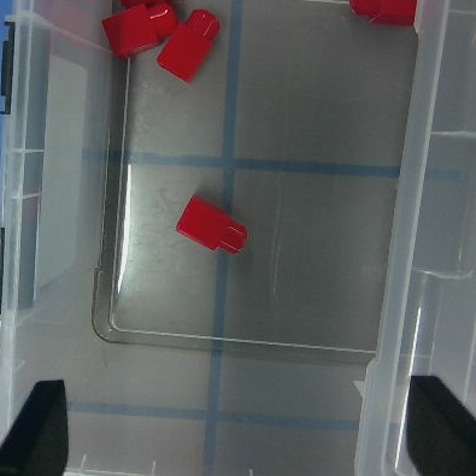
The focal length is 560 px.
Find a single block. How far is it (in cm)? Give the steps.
Location: (211, 227)
Edge pixels: (184, 211), (243, 245)
Size in pixels = sqrt((243 - 184)**2 + (245 - 211)**2) = 68 px
Actual size ~ 5.7 cm
Depth = focal length * actual size / size in pixels = 560 * 5.7 / 68 = 46.9 cm
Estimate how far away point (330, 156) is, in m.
0.485
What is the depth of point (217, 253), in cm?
49.7
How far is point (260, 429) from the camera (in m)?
0.514
